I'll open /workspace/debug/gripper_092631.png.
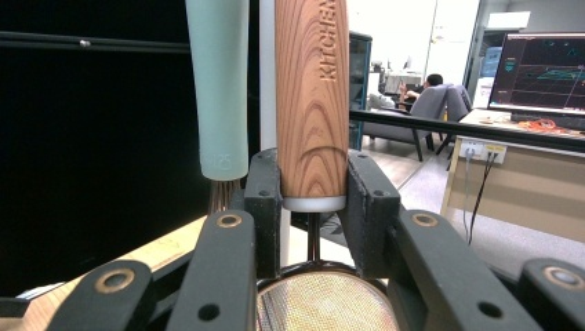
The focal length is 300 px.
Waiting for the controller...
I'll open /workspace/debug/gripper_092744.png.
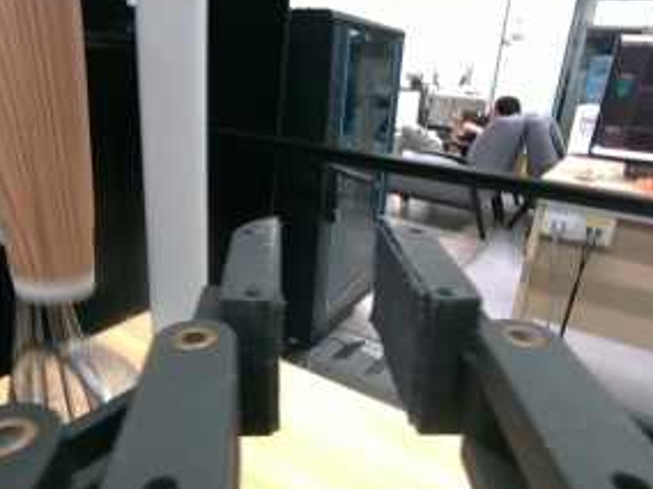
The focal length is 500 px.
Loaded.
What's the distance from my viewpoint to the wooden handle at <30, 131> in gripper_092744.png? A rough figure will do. It's 98 millimeters away.
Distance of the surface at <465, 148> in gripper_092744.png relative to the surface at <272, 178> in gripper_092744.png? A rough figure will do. 2448 millimeters or so.
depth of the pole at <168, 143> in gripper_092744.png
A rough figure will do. Approximately 143 millimeters.
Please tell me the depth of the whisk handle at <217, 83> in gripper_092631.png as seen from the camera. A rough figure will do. It's roughly 116 millimeters from the lens.
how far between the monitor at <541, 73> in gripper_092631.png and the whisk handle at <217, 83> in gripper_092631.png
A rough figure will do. I get 1699 millimeters.
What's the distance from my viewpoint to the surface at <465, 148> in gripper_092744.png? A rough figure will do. 3562 millimeters, roughly.
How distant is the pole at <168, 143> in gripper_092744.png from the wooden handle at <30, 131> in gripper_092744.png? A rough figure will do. Straight line: 47 millimeters.
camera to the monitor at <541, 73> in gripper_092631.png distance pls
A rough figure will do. 1321 millimeters.
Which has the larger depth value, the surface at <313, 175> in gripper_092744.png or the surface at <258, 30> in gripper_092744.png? The surface at <313, 175> in gripper_092744.png lies farther out.
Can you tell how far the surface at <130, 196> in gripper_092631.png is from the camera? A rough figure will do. That's 1206 millimeters.
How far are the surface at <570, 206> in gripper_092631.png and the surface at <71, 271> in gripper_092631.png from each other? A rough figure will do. I'd say 1929 millimeters.
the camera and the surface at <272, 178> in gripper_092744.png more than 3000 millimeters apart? No
